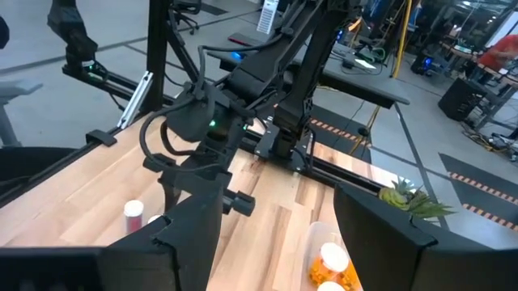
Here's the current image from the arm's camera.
Relative to my fingers, the white cap @ x=335, y=258 is on my right.
The white cap @ x=335, y=258 sits 40.7cm from the camera.
In the wrist camera image, the vertical offset of the white cap @ x=335, y=258 from the gripper's pointing line is 24.9cm down.
